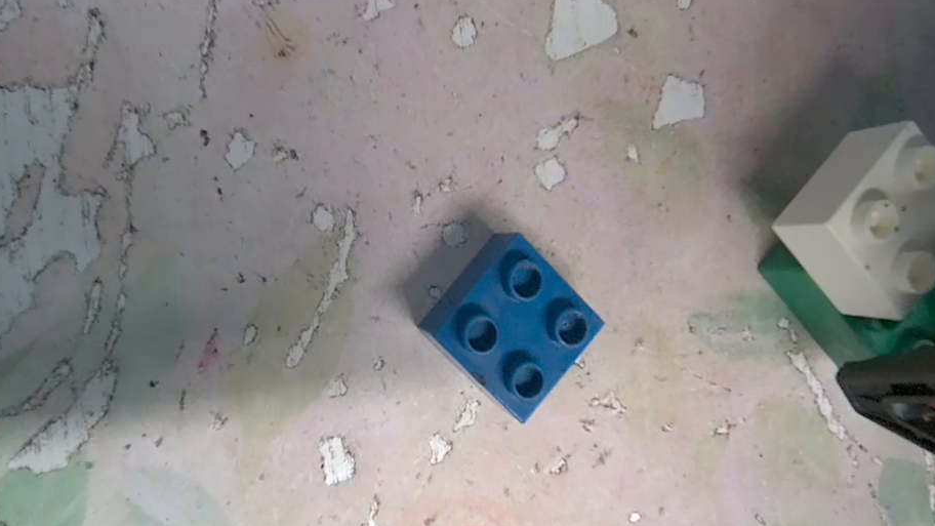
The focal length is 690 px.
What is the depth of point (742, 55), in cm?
19.0
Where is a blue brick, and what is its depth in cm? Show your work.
Pixel: (509, 323)
Edges: (460, 274), (567, 370)
Apparent size = √((567 − 460)² + (370 − 274)²) = 144 px
Real size ≈ 3.4 cm
Distance from the camera = focal length × real size ÷ apparent size = 690 × 3.4 ÷ 144 = 16.3 cm
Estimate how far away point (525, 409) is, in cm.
16.8
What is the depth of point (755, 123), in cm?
19.3
